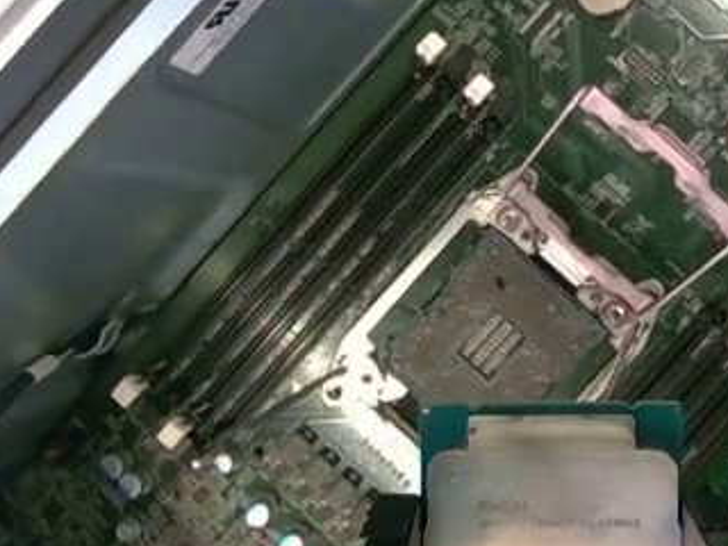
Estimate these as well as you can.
the cover at (695, 180) depth ... 258 mm
point (319, 392) distance to camera ... 310 mm
farther one between point (178, 130) and point (285, 87) ... point (285, 87)
point (169, 87) to point (178, 130) dist ... 24 mm
